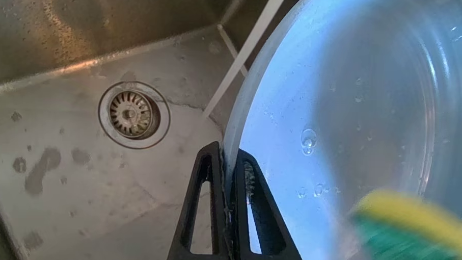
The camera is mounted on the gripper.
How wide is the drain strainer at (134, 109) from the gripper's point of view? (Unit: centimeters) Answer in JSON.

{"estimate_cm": 11.5}

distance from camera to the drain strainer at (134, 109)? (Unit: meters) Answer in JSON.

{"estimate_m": 0.542}

